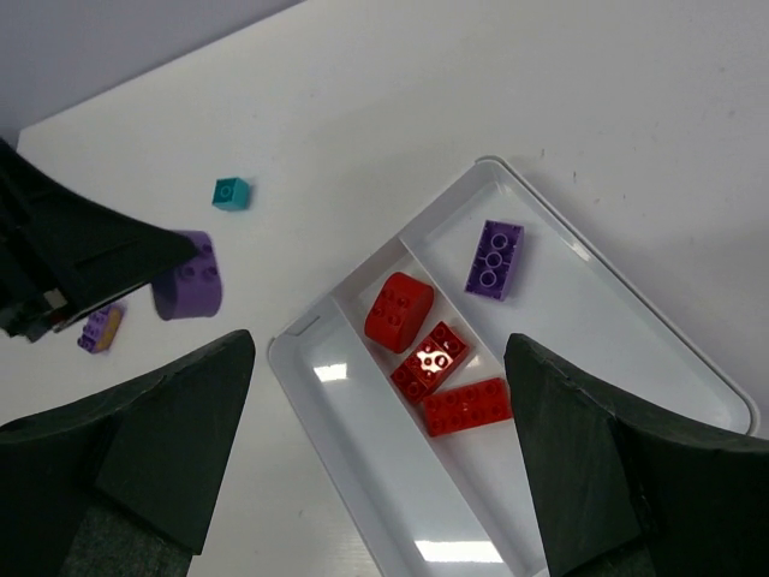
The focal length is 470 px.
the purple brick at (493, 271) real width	0.034 meters.
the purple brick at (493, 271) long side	0.061 meters.
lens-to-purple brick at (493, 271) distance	0.380 meters.
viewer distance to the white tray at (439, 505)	0.368 meters.
